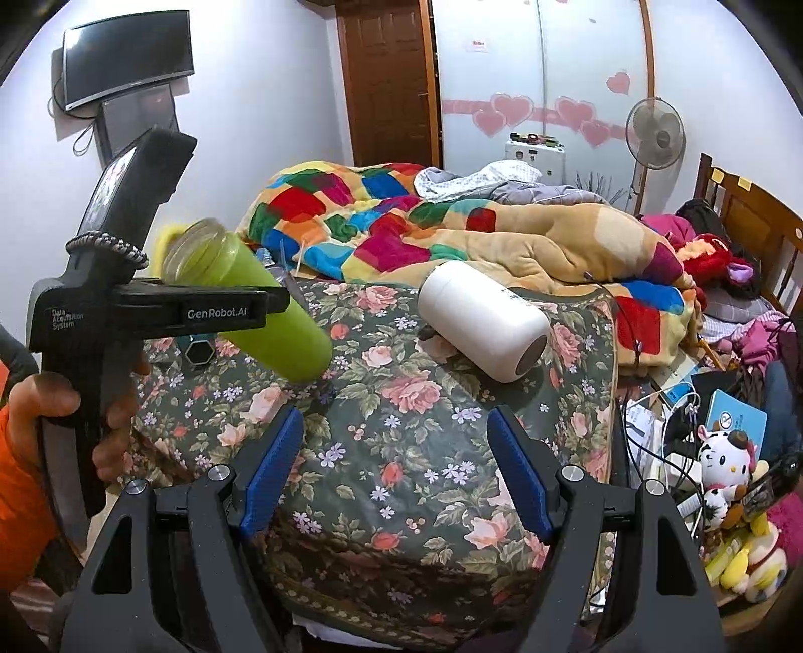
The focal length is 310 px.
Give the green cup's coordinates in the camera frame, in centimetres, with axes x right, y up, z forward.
(-8.0, -0.7, 23.3)
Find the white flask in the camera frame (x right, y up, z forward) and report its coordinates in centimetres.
(8.4, 0.7, 28.0)
